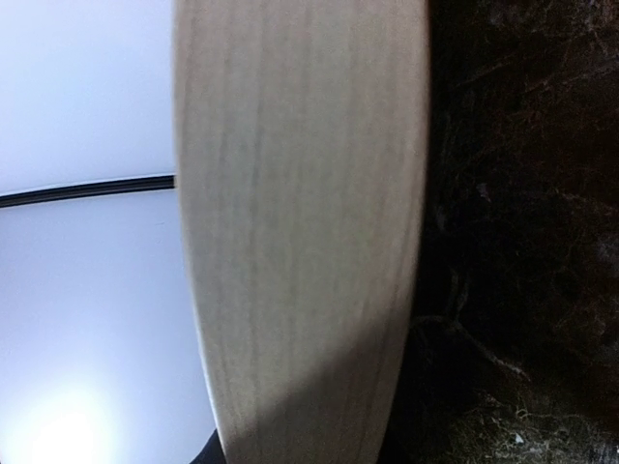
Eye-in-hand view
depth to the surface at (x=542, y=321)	8.5 cm.
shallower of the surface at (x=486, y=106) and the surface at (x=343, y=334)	The surface at (x=343, y=334).
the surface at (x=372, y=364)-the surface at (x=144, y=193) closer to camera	The surface at (x=372, y=364).
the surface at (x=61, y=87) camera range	43.2 cm.
